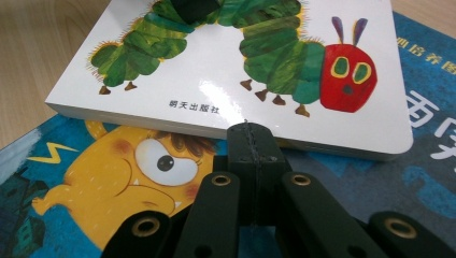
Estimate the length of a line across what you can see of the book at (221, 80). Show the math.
True span ≈ 16.3 cm
Endpoints: (59, 80), (402, 80)
Apparent span = 402 - 59 = 343 px
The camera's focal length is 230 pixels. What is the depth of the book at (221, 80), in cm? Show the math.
Distance = focal length · true span / apparent span = 230 · 16.3 / 343 = 10.9 cm
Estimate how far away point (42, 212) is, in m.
0.11
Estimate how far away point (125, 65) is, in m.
0.13
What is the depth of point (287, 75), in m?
0.10
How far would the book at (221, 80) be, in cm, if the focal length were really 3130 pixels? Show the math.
Distance = focal length · true span / apparent span = 3130 · 16.3 / 343 = 148.7 cm
